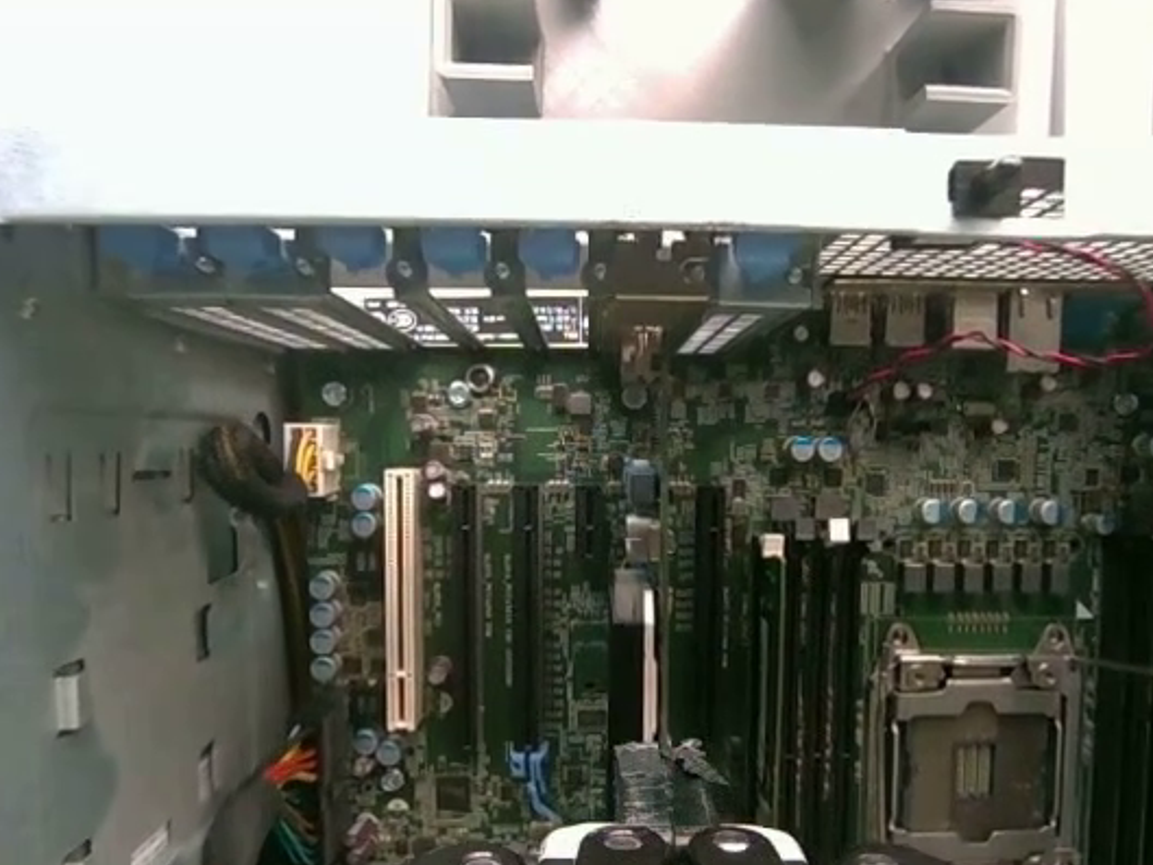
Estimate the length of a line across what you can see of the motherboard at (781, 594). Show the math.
Actual span ≈ 27.4 cm
Endpoints: (310, 572), (1100, 609)
Span in pixels = √((1100 - 310)² + (609 - 572)²) = 791 px
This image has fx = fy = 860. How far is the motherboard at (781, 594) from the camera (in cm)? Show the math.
Distance from the camera = focal length × actual span / span in pixels = 860 × 27.4 / 791 = 29.8 cm
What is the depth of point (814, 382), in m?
0.279
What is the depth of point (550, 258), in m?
0.170
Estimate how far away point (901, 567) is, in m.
0.294
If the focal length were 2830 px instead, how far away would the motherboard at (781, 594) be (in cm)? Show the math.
Distance from the camera = focal length × actual span / span in pixels = 2830 × 27.4 / 791 = 98.0 cm
